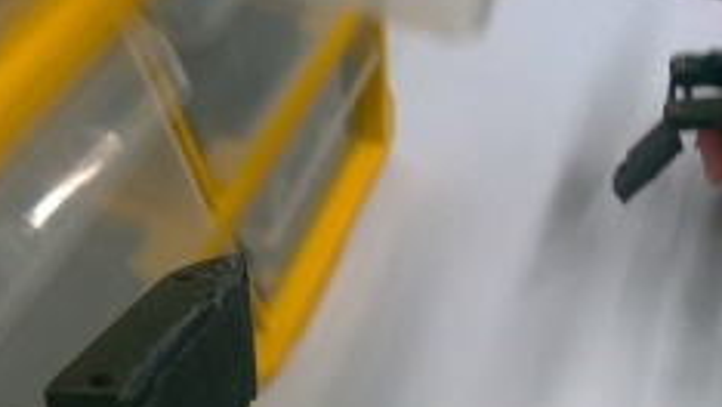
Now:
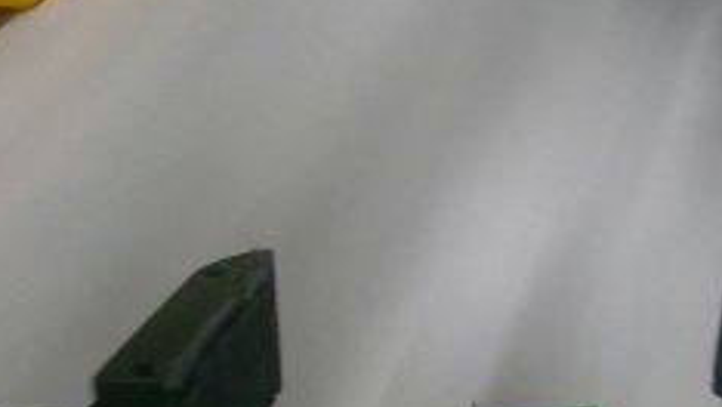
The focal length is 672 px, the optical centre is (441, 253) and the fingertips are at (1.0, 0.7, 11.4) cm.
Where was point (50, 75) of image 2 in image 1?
[322, 381]
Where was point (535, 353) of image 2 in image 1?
out of view
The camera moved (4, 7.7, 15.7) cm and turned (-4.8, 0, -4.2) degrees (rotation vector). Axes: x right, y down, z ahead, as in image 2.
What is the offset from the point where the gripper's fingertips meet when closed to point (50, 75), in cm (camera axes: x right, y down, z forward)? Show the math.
Match in image 1: (322, 381)
Lens distortion: small
Without the rotation = (322, 381) rotated by (4.8, 0, 4.2) degrees = (316, 315)
Shift in x = 316 - 50 = 266 px
Pixels from centre = 316 - 441 = -125 px
Depth = (focal length · move right - pixels from centre · move ahead) / shift = (672 · 4 - (-125) · 15.7) / 266 = (2688 - (-1962.5)) / 266 = 4650.5 / 266 = 17.5 cm
Right of the camera = (x - centre x) · depth / focal length = (50 - 441) · 17.5 / 672 = -10.2 cm
Down from the camera = (y - centre y) · depth / focal length = (75 - 253) · 17.5 / 672 = -4.6 cm
From the fingertips = (right, down, depth) - fingertips = (-10.2, -4.6, 17.5) - (1.0, 0.7, 11.4) = (-11.2, -5.3, 6.1) cm
Between the fingers? no
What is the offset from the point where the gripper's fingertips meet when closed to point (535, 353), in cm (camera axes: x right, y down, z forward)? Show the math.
Match in image 1: out of view, so can't triangulate
Estimated depth ≈ 15.1 cm
Right of the camera = (x - centre x) · depth / focal length = (535 - 441) · 15.1 / 672 = 2.1 cm
Down from the camera = (y - centre y) · depth / focal length = (353 - 253) · 15.1 / 672 = 2.2 cm
From the fingertips = (right, down, depth) - fingertips = (2.1, 2.2, 15.1) - (1.0, 0.7, 11.4) = (1.1, 1.5, 3.7) cm
Between the fingers? no
